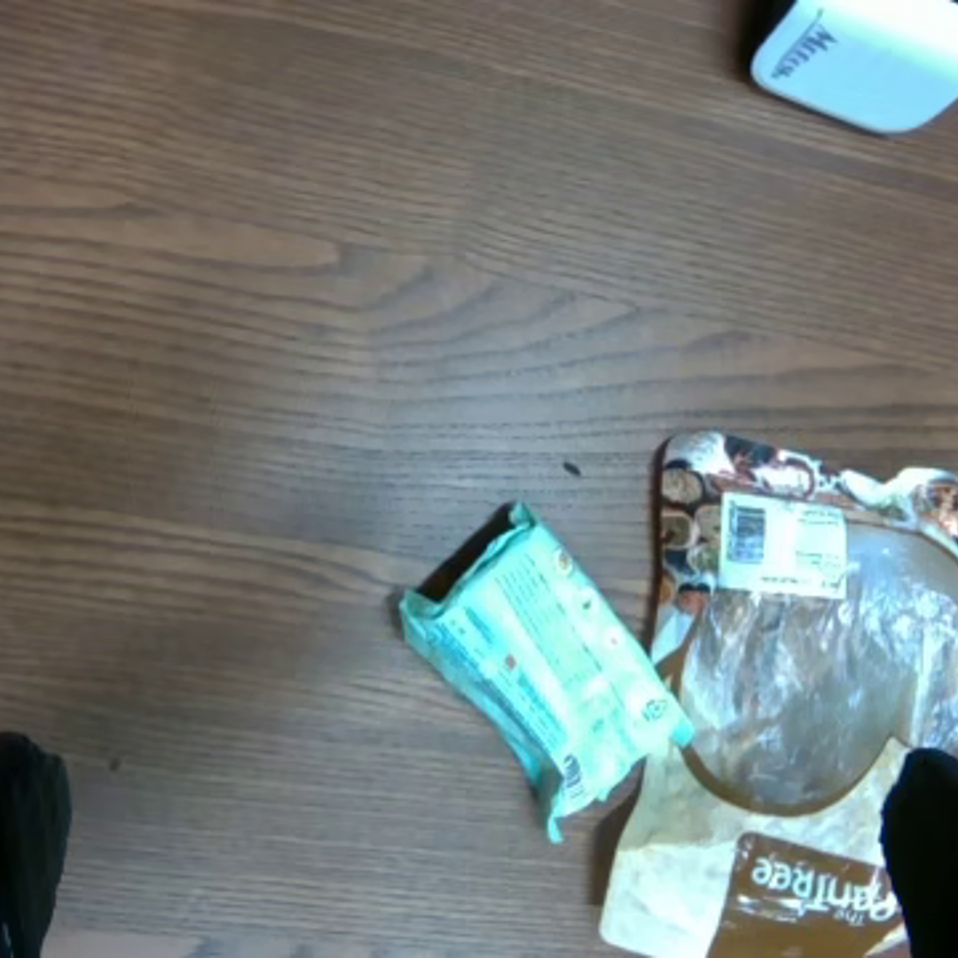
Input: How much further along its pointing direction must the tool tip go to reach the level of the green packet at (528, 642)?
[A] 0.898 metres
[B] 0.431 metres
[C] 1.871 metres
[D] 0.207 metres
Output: D
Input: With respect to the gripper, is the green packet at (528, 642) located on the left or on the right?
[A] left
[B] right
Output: B
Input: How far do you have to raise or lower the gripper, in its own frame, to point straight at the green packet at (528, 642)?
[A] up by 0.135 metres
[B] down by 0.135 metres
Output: B
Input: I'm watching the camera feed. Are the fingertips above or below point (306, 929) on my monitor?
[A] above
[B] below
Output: A
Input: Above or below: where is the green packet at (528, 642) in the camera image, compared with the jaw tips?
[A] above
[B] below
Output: A
